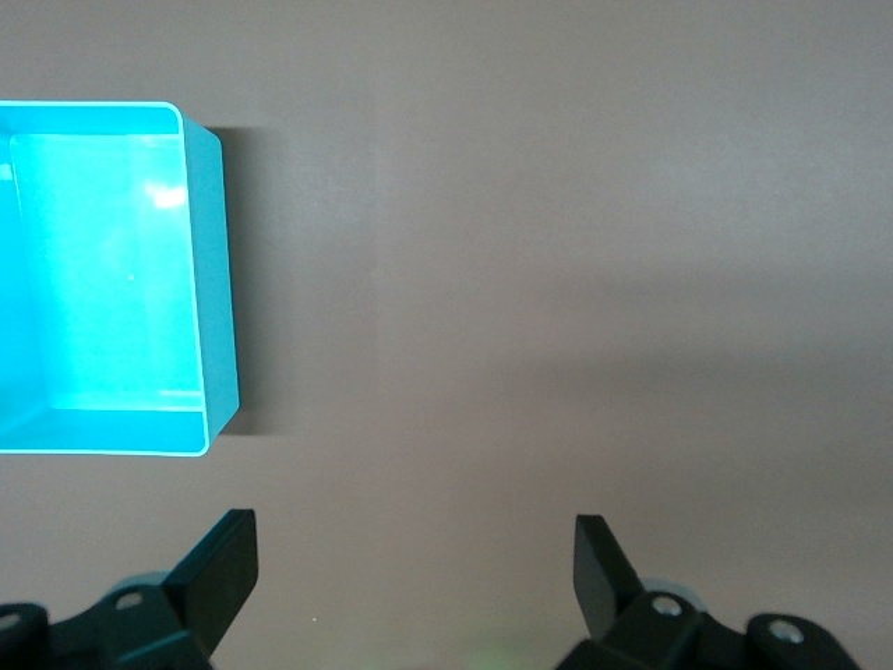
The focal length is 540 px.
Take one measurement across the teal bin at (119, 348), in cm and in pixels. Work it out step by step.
Physical size ≈ 32.8 cm
Edges: (119, 102), (119, 452)
Size in pixels = 452 - 102 = 350 px
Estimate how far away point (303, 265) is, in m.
0.587
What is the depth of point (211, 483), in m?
0.642
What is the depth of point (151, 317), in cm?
60.3
